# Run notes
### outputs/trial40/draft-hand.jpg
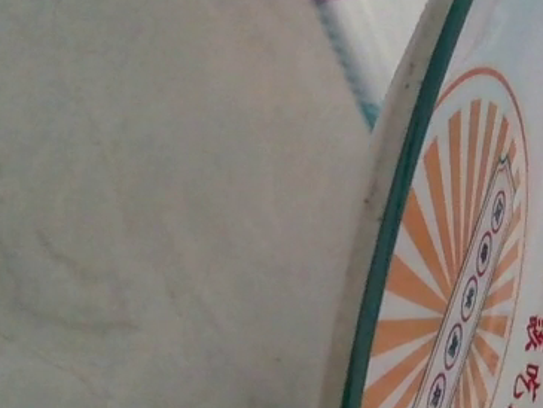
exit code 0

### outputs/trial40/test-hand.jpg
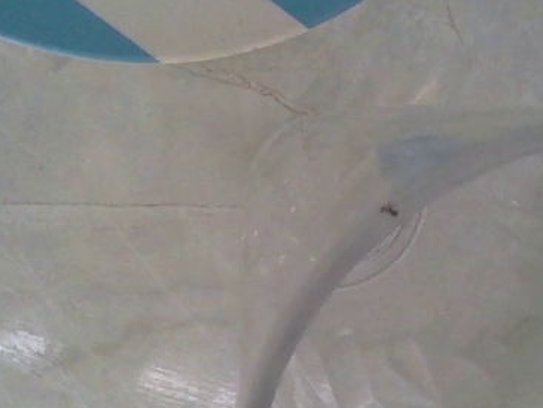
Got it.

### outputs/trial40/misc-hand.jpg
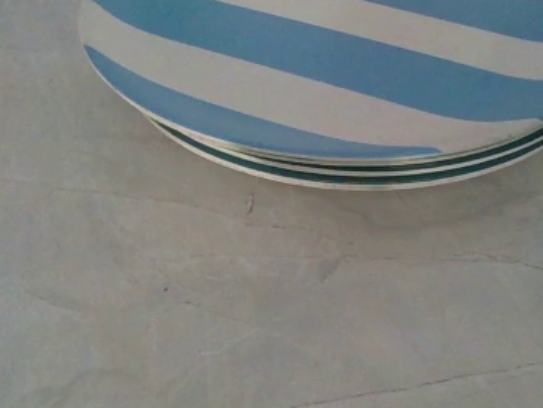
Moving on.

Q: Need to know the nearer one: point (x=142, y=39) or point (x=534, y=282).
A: Point (x=534, y=282).
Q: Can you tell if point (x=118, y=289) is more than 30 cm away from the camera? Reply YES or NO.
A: NO.
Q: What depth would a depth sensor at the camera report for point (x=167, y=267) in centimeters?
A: About 19.7 cm.
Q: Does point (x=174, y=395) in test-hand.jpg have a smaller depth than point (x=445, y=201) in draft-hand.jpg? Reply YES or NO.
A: NO.
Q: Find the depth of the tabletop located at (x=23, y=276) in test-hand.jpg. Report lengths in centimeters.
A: About 20.5 cm.
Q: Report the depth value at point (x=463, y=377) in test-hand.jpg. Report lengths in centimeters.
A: About 23.0 cm.
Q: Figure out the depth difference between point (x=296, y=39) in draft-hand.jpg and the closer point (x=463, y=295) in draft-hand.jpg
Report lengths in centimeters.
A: About 23.5 cm.
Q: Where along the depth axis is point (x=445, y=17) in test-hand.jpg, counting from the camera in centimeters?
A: About 18.9 cm.
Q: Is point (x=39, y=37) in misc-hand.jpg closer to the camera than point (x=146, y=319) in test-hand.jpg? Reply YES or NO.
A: NO.
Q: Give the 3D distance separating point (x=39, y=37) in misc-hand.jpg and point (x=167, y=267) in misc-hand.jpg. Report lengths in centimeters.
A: About 17.3 cm.
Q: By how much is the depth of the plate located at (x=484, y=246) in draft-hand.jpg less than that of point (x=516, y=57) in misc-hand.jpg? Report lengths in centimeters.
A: 6.1 cm.
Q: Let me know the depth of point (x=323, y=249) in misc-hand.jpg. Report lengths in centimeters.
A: About 19.8 cm.
